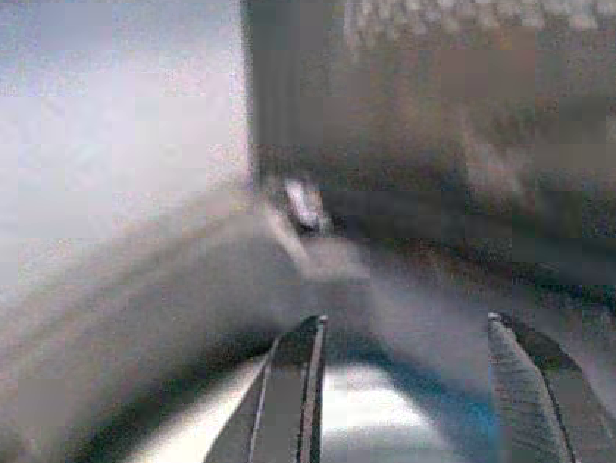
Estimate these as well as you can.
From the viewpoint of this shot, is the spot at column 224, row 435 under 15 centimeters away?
Yep
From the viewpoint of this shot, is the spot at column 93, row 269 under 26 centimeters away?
Nope
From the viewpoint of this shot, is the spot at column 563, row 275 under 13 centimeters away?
Nope
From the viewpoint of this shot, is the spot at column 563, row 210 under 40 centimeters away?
Yep
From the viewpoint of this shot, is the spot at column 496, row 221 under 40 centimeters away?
Yep
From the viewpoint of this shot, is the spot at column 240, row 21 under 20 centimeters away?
Nope
